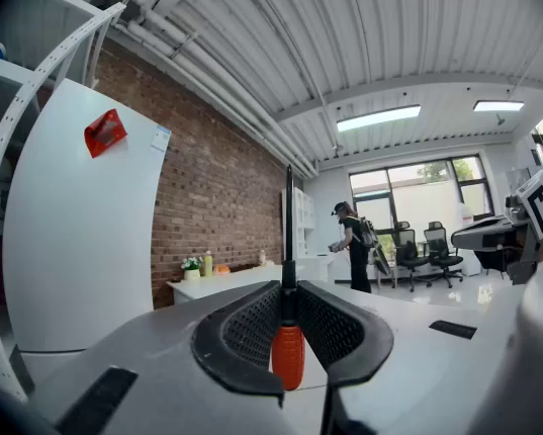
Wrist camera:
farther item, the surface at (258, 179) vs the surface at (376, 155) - The surface at (376, 155).
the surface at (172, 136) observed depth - 112 centimeters.
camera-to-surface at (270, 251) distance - 227 centimeters.
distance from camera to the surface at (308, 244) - 329 centimeters.
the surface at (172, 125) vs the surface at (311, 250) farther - The surface at (311, 250).
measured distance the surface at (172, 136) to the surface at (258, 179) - 127 centimeters.
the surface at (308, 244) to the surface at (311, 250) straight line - 15 centimeters.
